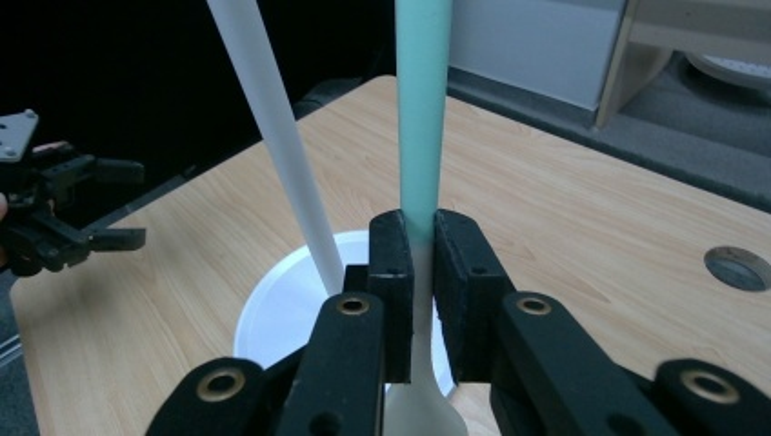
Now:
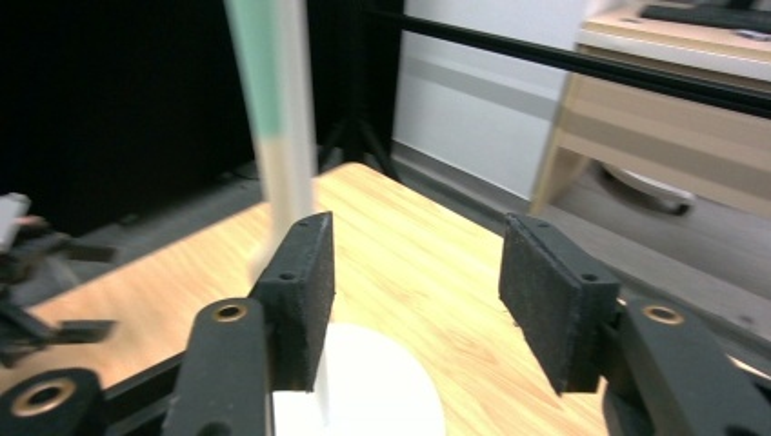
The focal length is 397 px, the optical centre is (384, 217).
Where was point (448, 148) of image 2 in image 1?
[498, 63]
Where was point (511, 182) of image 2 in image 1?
[572, 92]
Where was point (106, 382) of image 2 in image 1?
[151, 294]
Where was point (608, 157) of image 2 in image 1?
[691, 44]
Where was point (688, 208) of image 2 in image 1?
out of view
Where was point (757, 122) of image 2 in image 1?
out of view
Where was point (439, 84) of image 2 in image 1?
out of view
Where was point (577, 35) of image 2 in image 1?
out of view
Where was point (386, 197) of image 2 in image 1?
hidden
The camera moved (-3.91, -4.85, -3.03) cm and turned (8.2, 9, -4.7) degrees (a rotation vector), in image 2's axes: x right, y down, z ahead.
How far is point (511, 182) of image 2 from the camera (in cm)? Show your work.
Same point in image 1: (572, 92)
Lens distortion: small
Without the rotation = (572, 92) rotated by (-8.2, -9, 4.7) degrees = (502, 169)
Parallax in y = 169 - 182 = -13 px
Pixels from centre = 169 - 217 = -48 px
Depth = (focal length * move down - pixels from centre * move ahead) / parallax = (397 * (-4.85) - (-48) * (-3.03)) / (-13) = (-1925.45 - 145.44) / (-13) = -2070.89 / (-13) = 159.3 cm
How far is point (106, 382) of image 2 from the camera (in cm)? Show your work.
Same point in image 1: (151, 294)
Lens distortion: small
Without the rotation = (151, 294) rotated by (-8.2, -9, 4.7) degrees = (37, 343)
Parallax in x = 37 - 106 = -69 px
Pixels from centre = 37 - 384 = -347 px
Depth = (focal length * move right - pixels from centre * move ahead) / parallax = (397 * (-3.91) - (-347) * (-3.03)) / (-69) = (-1552.27 - 1051.41) / (-69) = -2603.68 / (-69) = 37.7 cm
